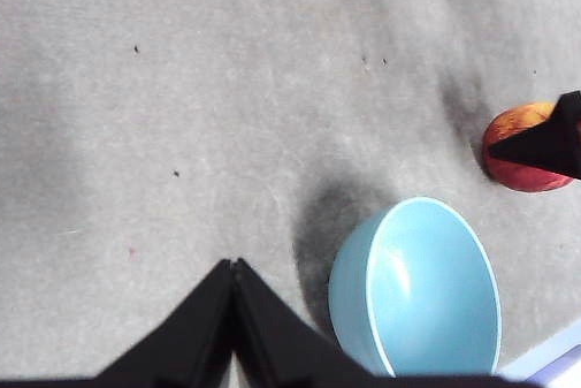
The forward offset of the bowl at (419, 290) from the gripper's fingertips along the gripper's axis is 21 cm.
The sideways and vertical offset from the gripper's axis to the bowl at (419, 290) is 13 cm to the right and 13 cm down.
